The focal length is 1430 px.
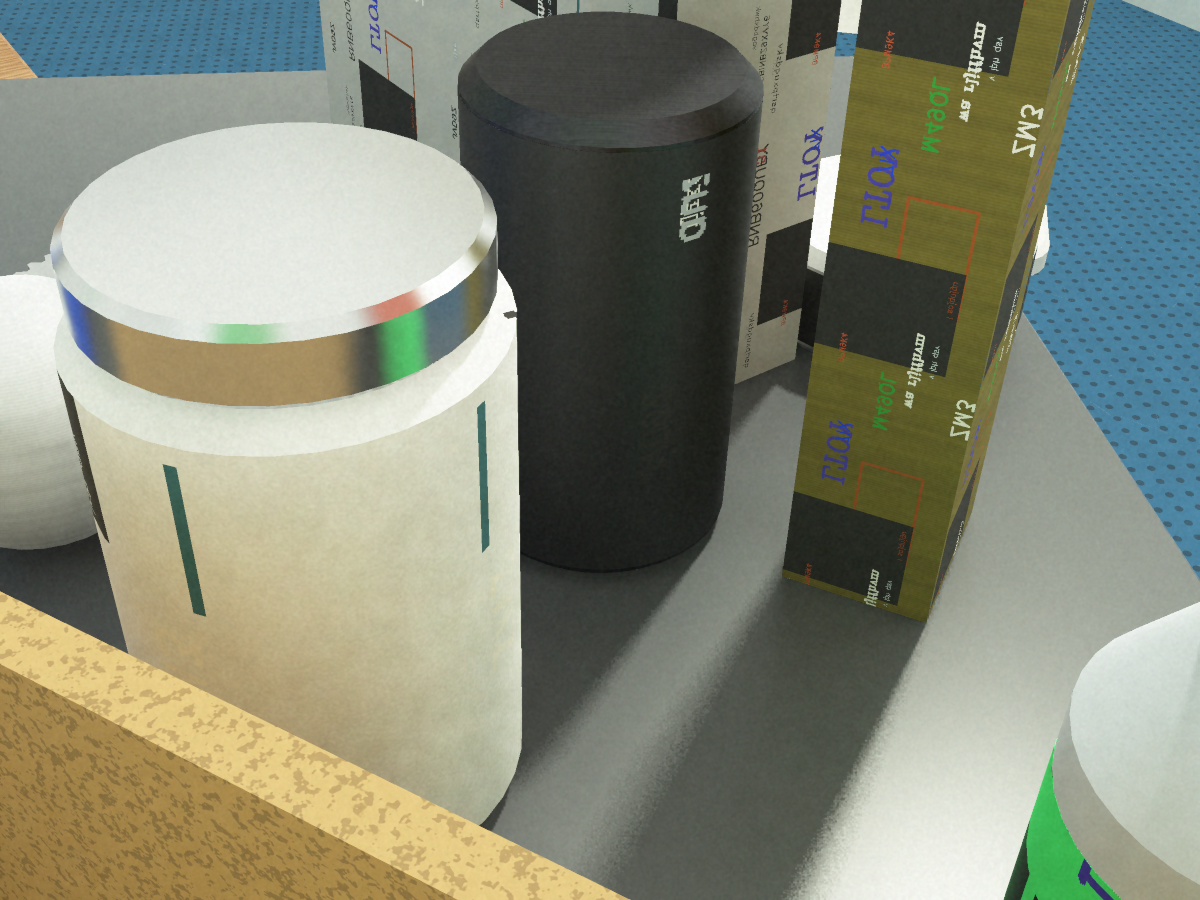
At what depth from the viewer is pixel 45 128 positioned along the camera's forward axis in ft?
1.801

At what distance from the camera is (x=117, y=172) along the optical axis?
240mm

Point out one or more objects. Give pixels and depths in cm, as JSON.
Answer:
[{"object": "can", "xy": [618, 270], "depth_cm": 30.1}]

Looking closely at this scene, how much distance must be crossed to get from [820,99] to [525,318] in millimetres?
120

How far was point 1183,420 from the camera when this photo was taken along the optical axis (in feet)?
6.347

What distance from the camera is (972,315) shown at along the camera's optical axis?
0.970 ft

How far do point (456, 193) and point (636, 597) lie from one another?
0.144 metres

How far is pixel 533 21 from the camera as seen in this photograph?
1.065ft

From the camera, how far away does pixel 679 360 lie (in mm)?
321

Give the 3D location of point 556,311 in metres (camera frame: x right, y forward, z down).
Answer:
(-0.009, 0.309, -0.030)

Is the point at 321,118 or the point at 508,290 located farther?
the point at 321,118

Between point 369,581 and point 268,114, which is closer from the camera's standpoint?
point 369,581

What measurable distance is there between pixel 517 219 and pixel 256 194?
76mm

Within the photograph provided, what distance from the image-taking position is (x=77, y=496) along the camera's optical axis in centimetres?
33.2

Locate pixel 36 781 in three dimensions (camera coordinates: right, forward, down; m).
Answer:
(-0.072, 0.182, 0.042)

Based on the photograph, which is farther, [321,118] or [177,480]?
[321,118]

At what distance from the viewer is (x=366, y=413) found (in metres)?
0.217

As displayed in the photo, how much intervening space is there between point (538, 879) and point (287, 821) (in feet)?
0.093
